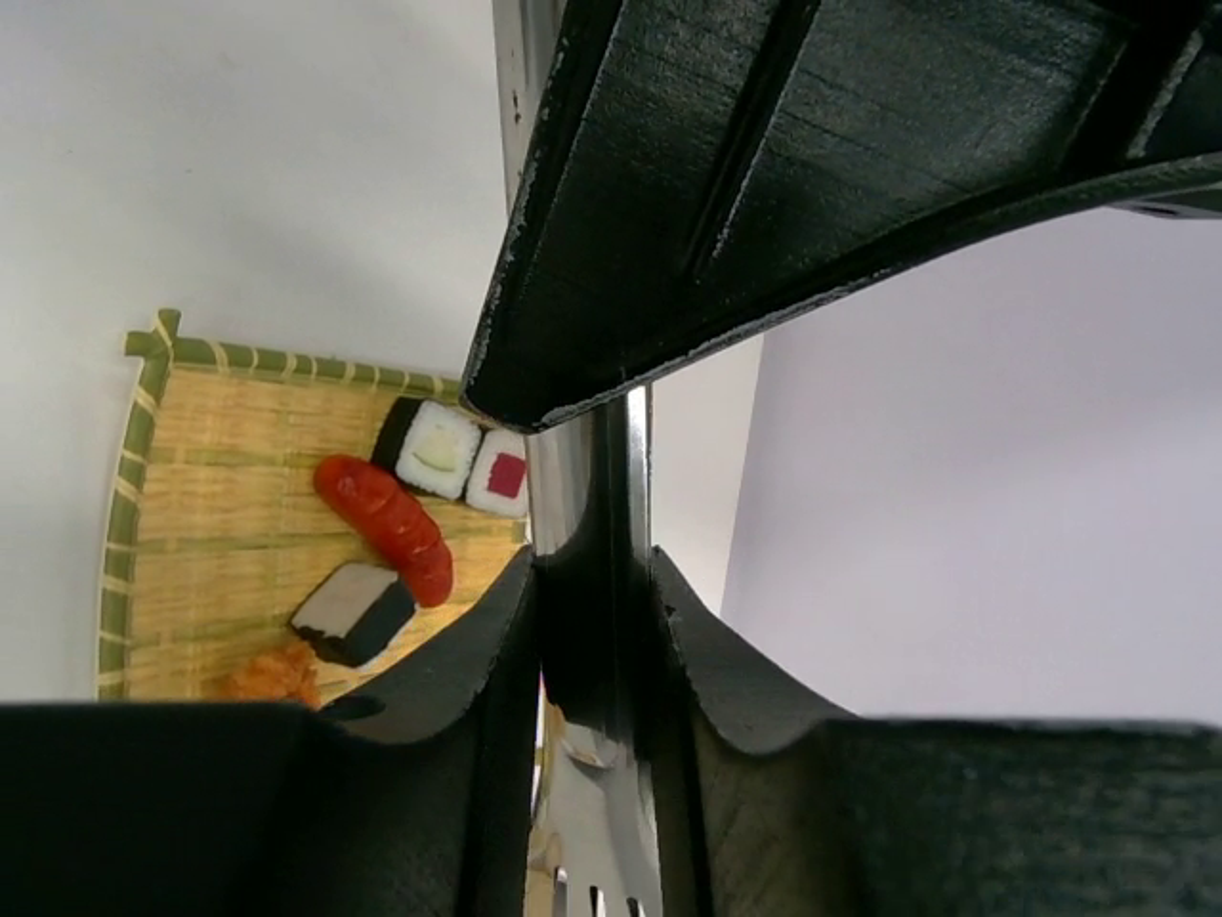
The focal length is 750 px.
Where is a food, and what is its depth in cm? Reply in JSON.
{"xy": [350, 619], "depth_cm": 30.4}
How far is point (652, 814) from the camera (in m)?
0.13
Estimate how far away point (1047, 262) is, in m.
0.56
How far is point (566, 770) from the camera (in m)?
0.14
